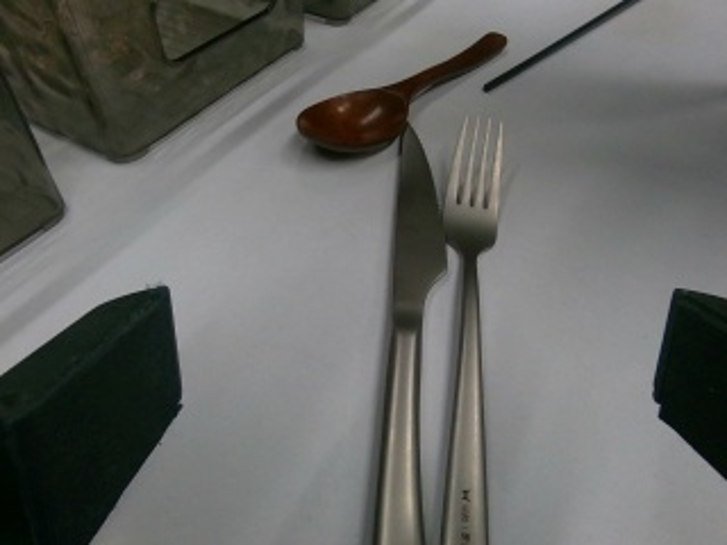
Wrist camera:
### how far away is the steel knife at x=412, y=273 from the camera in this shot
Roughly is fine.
That's 7 inches.

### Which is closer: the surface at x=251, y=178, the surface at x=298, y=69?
Looks like the surface at x=251, y=178.

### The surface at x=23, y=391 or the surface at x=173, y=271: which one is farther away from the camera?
The surface at x=173, y=271 is further.

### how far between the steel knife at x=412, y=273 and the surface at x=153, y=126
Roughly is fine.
~5 inches

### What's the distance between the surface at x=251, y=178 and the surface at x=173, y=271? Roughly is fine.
Somewhere around 2 inches.

